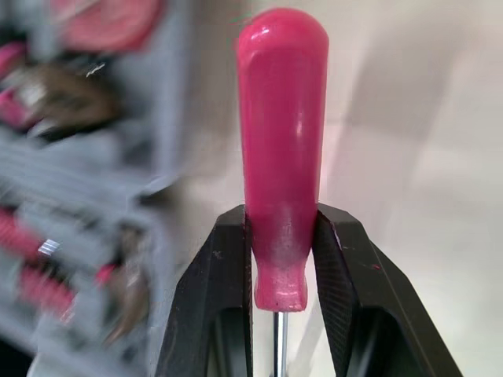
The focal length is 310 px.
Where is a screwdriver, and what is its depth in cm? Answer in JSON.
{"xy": [282, 118], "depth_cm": 7.2}
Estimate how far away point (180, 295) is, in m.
0.063
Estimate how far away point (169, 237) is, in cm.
13.1
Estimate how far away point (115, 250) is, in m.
0.151
